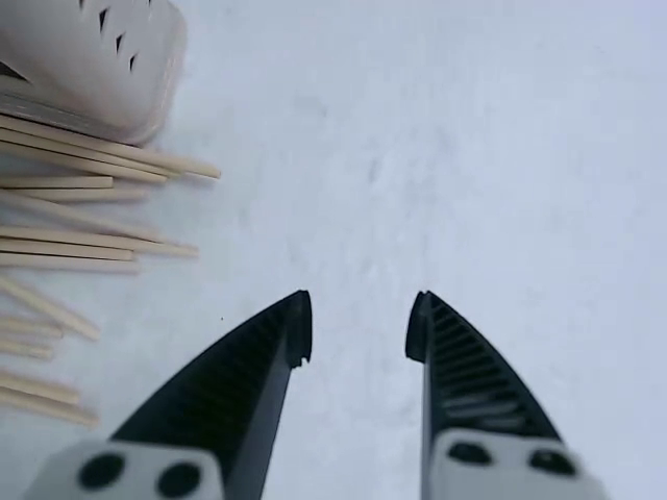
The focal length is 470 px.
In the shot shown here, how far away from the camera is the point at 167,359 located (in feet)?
0.758

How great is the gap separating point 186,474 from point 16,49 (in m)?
0.113

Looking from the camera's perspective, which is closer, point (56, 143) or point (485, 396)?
point (485, 396)

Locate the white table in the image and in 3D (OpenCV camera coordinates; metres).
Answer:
[469, 156], at (0.073, -0.044, 0.244)

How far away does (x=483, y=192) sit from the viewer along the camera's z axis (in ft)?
0.805

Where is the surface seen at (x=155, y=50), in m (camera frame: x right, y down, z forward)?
(-0.074, -0.082, 0.204)

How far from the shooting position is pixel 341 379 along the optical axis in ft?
0.787

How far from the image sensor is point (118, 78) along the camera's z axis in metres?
0.172

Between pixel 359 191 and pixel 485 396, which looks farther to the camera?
pixel 359 191

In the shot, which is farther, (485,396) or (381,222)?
(381,222)

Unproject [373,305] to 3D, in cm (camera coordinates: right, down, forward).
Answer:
(2.3, 3.2, 24.1)

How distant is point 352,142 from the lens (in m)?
0.238

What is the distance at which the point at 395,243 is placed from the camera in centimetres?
24.1

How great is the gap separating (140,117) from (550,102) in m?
0.203

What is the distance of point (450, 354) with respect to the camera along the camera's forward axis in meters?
0.106

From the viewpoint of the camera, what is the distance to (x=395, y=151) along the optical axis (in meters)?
0.240

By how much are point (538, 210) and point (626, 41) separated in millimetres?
103

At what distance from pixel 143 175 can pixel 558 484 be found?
207mm
